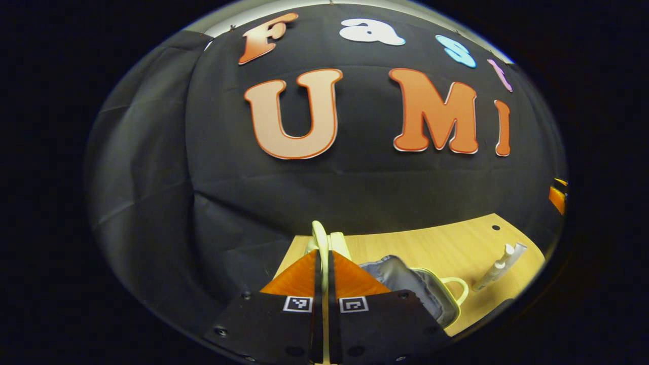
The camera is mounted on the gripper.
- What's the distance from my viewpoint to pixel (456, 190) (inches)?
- Roughly 11.2 inches.
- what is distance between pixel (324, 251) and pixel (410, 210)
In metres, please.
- Roughly 0.272 metres.
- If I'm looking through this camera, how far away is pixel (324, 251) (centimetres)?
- Roughly 13.4 centimetres.
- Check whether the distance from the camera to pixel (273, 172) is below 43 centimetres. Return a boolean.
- True
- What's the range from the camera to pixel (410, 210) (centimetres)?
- Roughly 32.4 centimetres.
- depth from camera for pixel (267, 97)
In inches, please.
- Roughly 9.3 inches.
